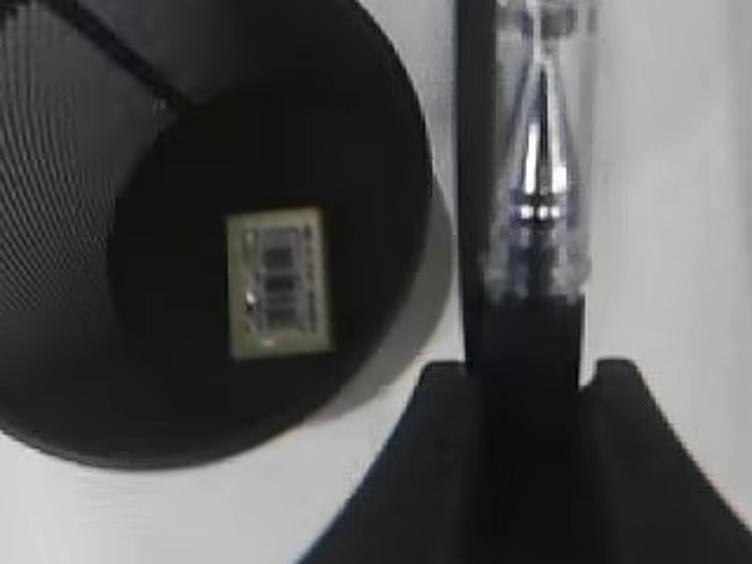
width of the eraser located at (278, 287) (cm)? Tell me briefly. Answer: Close to 2.2 centimeters.
